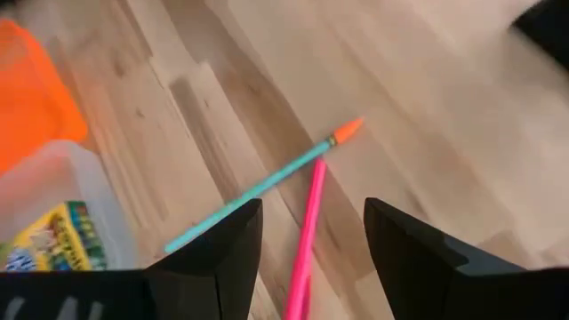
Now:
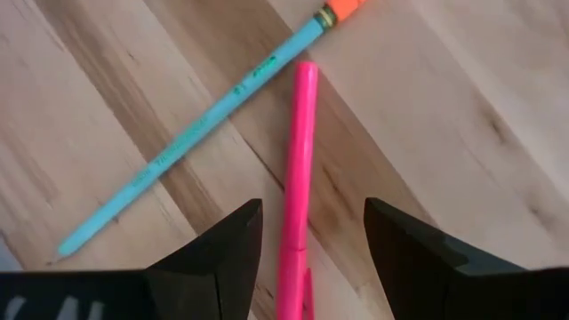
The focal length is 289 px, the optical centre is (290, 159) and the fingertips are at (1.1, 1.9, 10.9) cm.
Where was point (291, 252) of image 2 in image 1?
[299, 266]
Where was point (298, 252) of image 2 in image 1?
[304, 264]
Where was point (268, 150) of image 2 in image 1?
[295, 205]
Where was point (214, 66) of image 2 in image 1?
[271, 156]
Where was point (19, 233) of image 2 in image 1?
[140, 236]
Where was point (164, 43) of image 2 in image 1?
[245, 140]
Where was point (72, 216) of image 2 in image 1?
[175, 230]
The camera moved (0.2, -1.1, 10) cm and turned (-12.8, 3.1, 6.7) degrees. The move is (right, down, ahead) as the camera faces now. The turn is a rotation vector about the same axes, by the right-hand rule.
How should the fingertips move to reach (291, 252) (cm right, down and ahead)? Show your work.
In image 1: (299, 266)
Lens distortion: small
Without the rotation = (299, 266) rotated by (12.8, -3.1, -6.7) degrees = (291, 196)
Parallax in y = 196 - 252 = -56 px
Pixels from centre = 196 - 159 = 37 px
Depth = (focal length · move down - pixels from centre · move ahead) / parallax = (289 · (-1.1) - 37 · 10) / (-56) = (-317.9 - 370) / (-56) = -687.9 / (-56) = 12.3 cm
Right of the camera = (x - centre x) · depth / focal length = (291 - 290) · 12.3 / 289 = 0.0 cm
Down from the camera = (y - centre y) · depth / focal length = (252 - 159) · 12.3 / 289 = 4.0 cm
From the fingertips = (right, down, depth) - fingertips = (0.0, 4.0, 12.3) - (1.1, 1.9, 10.9) = (-1.1, 2.1, 1.4) cm
Is that point where the fingertips would close? no
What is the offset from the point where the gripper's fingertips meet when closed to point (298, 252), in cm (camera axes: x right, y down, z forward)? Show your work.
In image 1: (304, 264)
Lens distortion: small
Without the rotation = (304, 264) rotated by (12.8, -3.1, -6.7) degrees = (296, 194)
Parallax in y = 194 - 252 = -58 px
Pixels from centre = 194 - 159 = 35 px
Depth = (focal length · move down - pixels from centre · move ahead) / parallax = (289 · (-1.1) - 35 · 10) / (-58) = (-317.9 - 350) / (-58) = -667.9 / (-58) = 11.5 cm
Right of the camera = (x - centre x) · depth / focal length = (298 - 290) · 11.5 / 289 = 0.3 cm
Down from the camera = (y - centre y) · depth / focal length = (252 - 159) · 11.5 / 289 = 3.7 cm
From the fingertips = (right, down, depth) - fingertips = (0.3, 3.7, 11.5) - (1.1, 1.9, 10.9) = (-0.8, 1.8, 0.6) cm
Is that point where the fingertips would close? no
